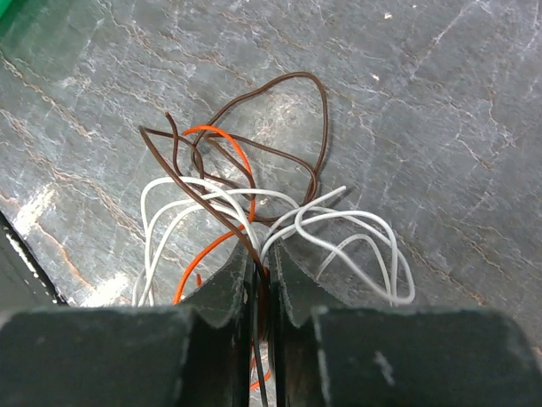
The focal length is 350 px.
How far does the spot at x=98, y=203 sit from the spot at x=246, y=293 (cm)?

About 12.4 cm

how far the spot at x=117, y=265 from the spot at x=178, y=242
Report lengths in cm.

About 3.9 cm

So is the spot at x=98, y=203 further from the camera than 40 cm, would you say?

No

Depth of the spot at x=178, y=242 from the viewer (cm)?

About 17.3 cm

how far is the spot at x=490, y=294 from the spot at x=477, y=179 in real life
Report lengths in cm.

About 4.7 cm

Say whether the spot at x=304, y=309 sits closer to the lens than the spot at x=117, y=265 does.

Yes

